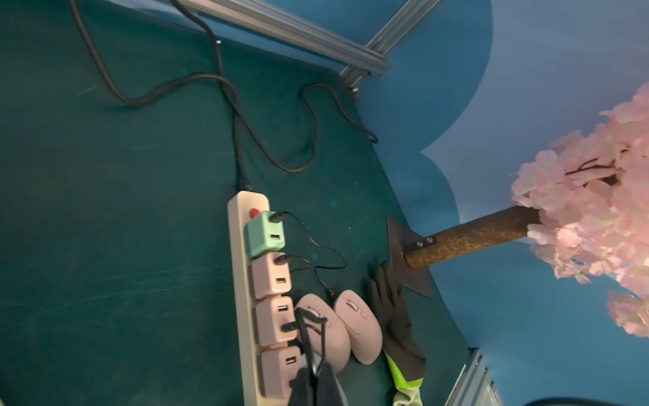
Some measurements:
Q: What's the 3D distance the point at <527, 326> to the point at <217, 75>? I need it in metres. Round it. Leave out the unit.
A: 0.74
Q: Of the point at <550, 65> and the point at <372, 385>, which lies nearer to the camera?
A: point at <372, 385>
Q: From where the camera sits, does the point at <78, 84> lie nearer than the point at <217, 75>?
A: Yep.
Q: Taking 0.3m as the threshold, is the point at <322, 84> beyond it from the camera?
A: Yep.
